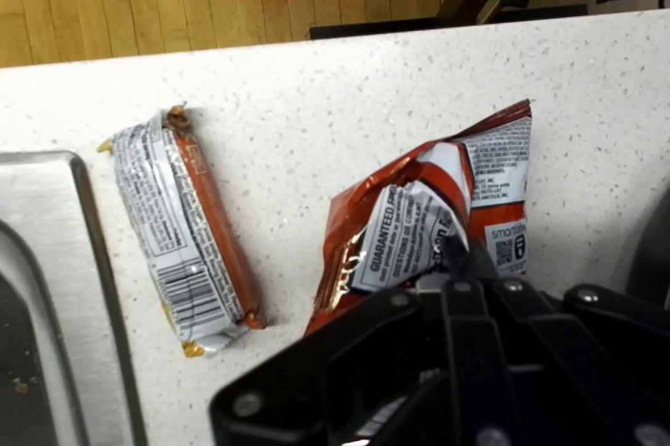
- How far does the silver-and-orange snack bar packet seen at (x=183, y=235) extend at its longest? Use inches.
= 5
